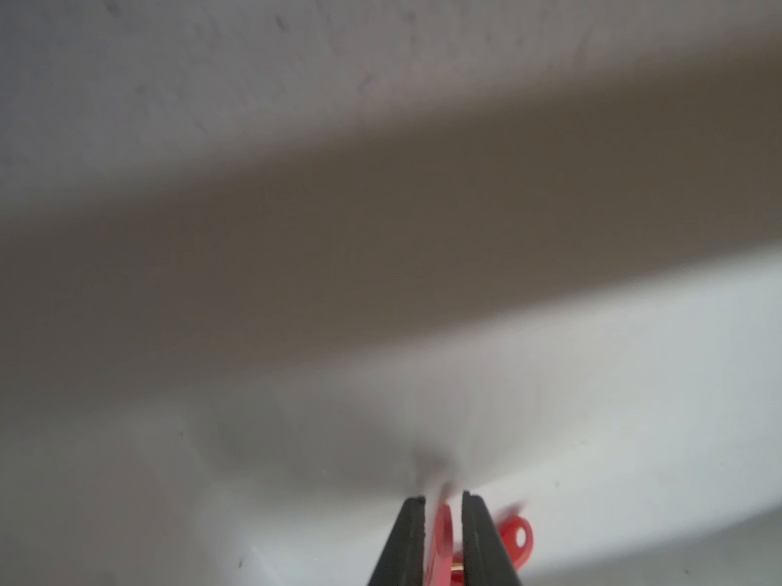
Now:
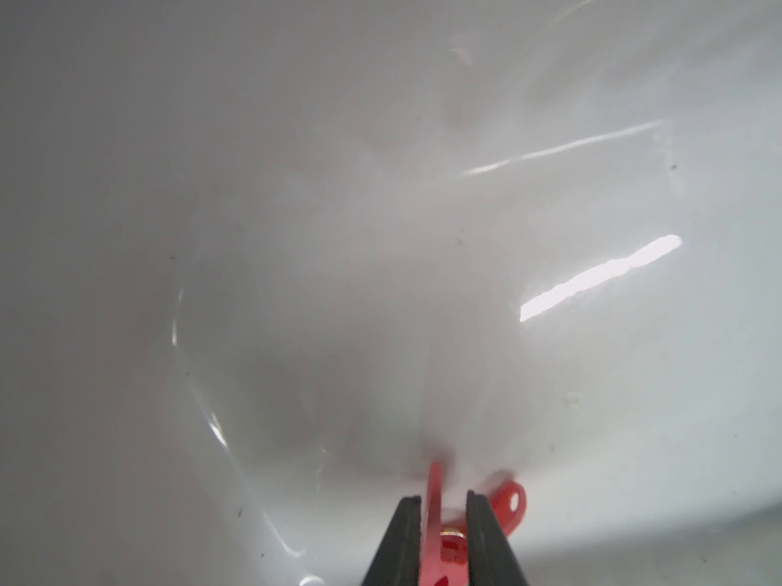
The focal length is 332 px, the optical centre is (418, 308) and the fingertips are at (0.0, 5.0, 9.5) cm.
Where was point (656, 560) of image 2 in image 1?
[646, 573]
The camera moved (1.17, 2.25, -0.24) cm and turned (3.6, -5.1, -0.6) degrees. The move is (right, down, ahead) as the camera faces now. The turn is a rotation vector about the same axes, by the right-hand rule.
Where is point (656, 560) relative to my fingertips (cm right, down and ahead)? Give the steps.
Same point in image 1: (646, 573)
Lens distortion: small
Corrected for the turn = (646, 573) rotated by (-3.6, 5.1, 0.6) degrees = (704, 633)
Parallax in y = 633 - 560 = 73 px
Pixels from centre = 633 - 308 = 325 px
Depth = (focal length · move down - pixels from centre · move ahead) / parallax = (332 · 2.25 - 325 · (-0.24)) / 73 = (747 - (-78)) / 73 = 825 / 73 = 11.3 cm
Right of the camera ≈ 8.1 cm
Down from the camera ≈ 8.0 cm
Offset = (right, down, depth) - fingertips = (8.1, 8.0, 11.3) - (0.0, 5.0, 9.5) = (8.1, 3.0, 1.8) cm
Between the fingers? no
